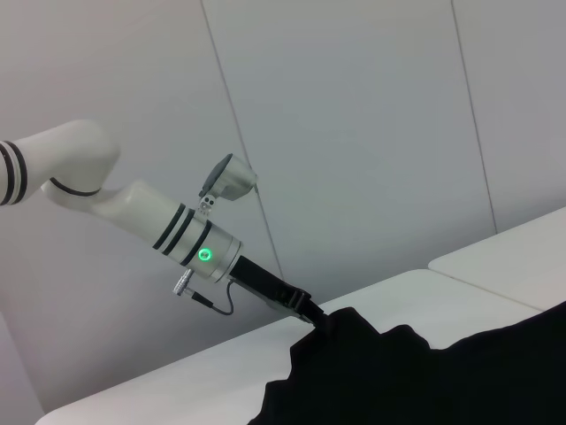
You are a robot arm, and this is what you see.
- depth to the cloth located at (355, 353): 588 millimetres
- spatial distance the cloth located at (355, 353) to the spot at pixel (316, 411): 92 millimetres
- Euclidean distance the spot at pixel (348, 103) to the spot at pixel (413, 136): 124 millimetres
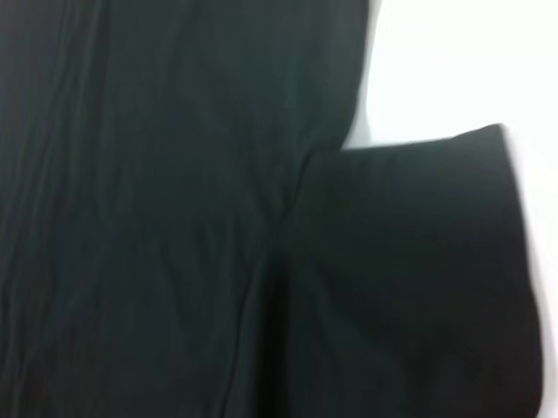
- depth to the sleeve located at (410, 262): 214 millimetres
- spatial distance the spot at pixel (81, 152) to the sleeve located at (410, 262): 247 millimetres
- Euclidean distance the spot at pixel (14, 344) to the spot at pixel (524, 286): 309 millimetres
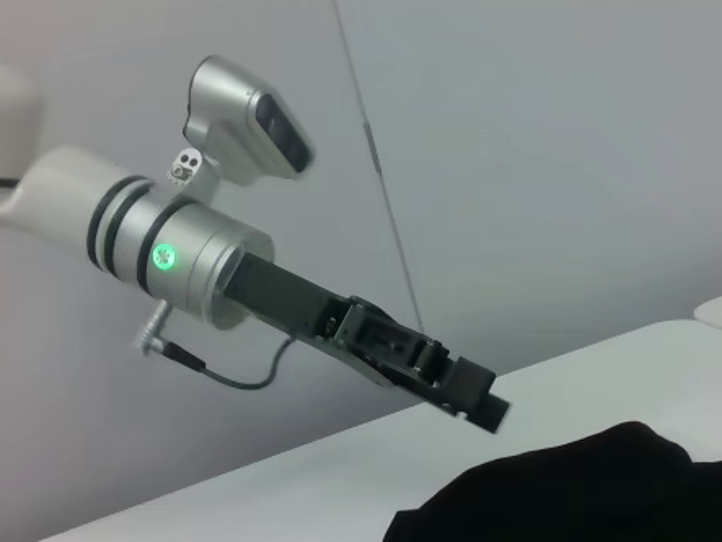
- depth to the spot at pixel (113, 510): 868 millimetres
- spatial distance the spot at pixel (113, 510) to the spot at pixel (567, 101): 533 millimetres
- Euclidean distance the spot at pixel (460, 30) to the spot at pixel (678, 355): 322 millimetres
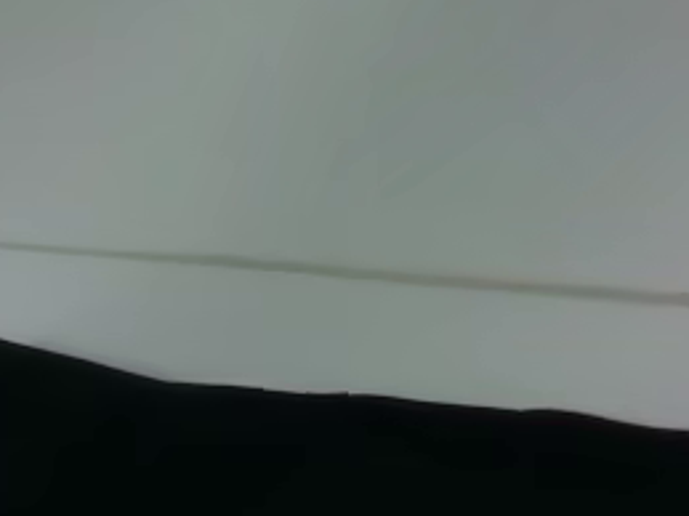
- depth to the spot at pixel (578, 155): 507 millimetres
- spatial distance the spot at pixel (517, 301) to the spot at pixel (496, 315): 7 millimetres
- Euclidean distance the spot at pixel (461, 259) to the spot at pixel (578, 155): 51 millimetres
